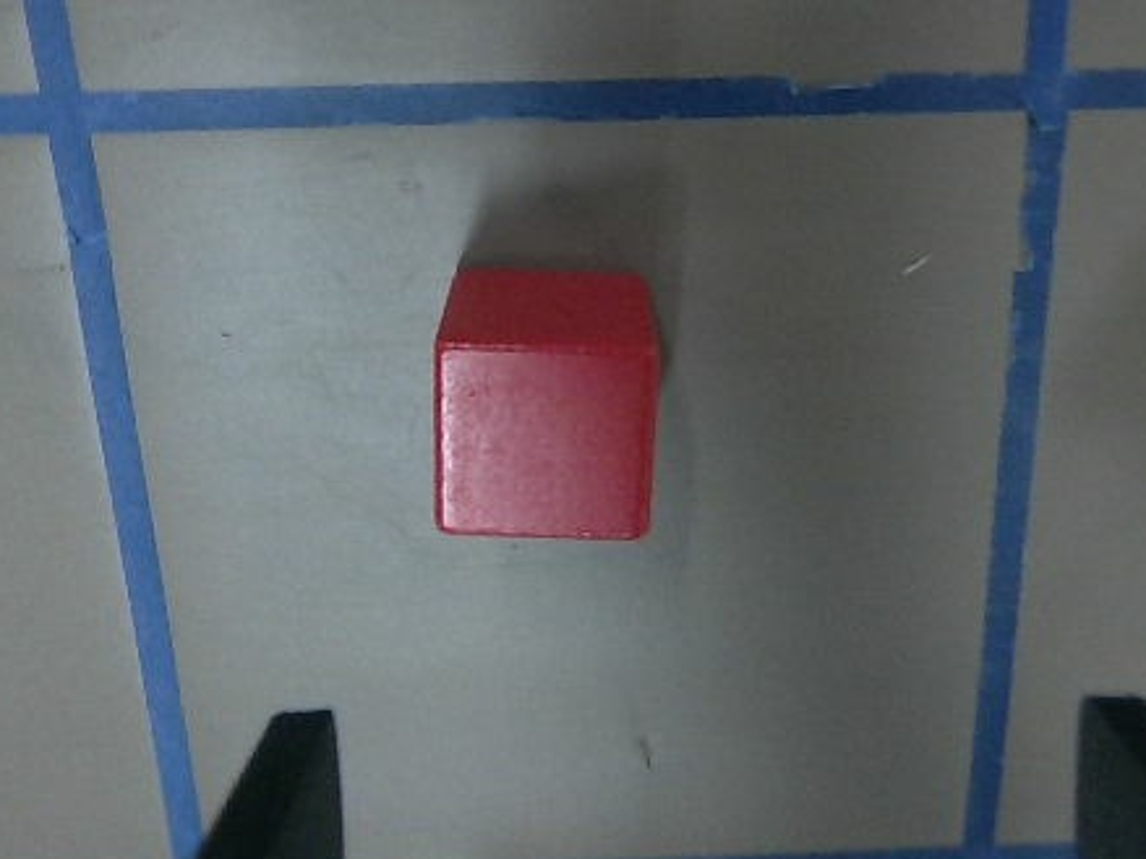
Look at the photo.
Operator: How much is the width of the red block at (x=549, y=356)? Tell me briefly.
Robot: Just about 1.9 inches.
Operator: what is distance of the red block at (x=549, y=356) to the camera
Tell me briefly.
Robot: Depth: 10.3 inches.
